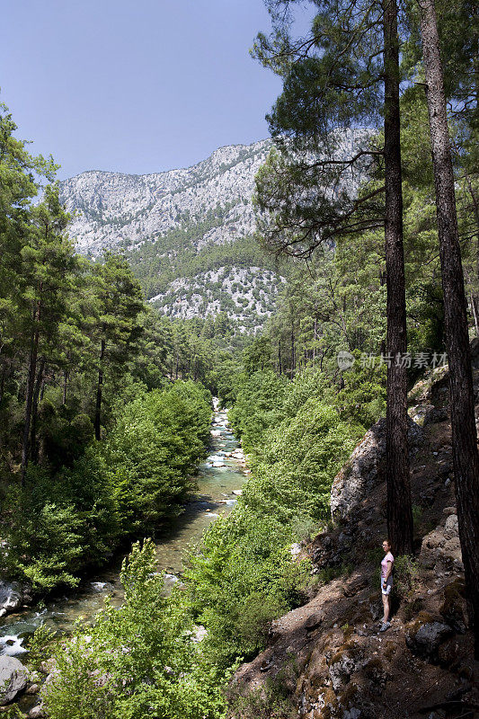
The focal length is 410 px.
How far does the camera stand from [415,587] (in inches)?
266

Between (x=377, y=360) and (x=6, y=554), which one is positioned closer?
(x=6, y=554)

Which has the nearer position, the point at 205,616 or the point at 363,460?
the point at 205,616

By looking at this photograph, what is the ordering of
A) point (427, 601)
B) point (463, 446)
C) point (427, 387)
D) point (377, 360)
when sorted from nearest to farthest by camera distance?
point (463, 446)
point (427, 601)
point (427, 387)
point (377, 360)

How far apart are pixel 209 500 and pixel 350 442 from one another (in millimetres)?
14326

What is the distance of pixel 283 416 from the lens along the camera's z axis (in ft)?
85.3

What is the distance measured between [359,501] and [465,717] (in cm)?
752

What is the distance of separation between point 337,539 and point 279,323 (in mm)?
49974

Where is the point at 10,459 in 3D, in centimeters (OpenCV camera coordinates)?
(-1137, 497, 2023)

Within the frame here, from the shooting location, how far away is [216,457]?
1656 inches

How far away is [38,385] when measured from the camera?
20.5m

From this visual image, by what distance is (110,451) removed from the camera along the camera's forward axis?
65.6ft

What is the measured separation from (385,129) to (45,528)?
15.9 meters

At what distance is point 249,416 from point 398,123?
112ft

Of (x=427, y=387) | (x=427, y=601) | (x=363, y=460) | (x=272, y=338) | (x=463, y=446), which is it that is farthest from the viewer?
(x=272, y=338)

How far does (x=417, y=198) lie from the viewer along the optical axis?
51.4ft

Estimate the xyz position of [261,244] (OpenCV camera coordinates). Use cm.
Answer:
(51, -275, 973)

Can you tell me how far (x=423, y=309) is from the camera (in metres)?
17.6

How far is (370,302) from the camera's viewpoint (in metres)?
23.0

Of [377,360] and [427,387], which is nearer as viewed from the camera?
[427,387]

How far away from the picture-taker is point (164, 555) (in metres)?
19.4

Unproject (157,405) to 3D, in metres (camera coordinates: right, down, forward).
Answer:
(-6.09, 3.45, 30.41)

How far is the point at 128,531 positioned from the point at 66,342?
904 cm
